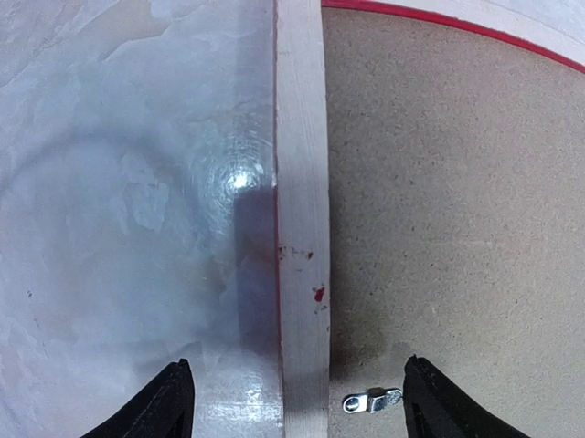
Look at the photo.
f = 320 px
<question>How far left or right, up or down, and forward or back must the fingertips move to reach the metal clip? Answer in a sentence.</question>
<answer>For the jaws to reach the metal clip, they need to travel 3.0 centimetres right, 2.4 centimetres down and 0.4 centimetres forward.</answer>
